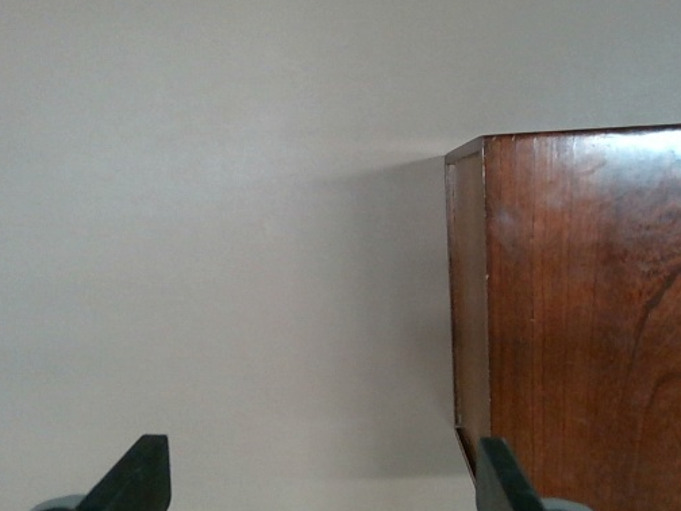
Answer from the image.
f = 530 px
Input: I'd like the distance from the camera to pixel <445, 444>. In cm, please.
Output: 65.4
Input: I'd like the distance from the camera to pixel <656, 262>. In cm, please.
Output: 41.3
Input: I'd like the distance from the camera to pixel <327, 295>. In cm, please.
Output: 64.2
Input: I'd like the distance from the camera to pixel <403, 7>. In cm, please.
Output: 60.2
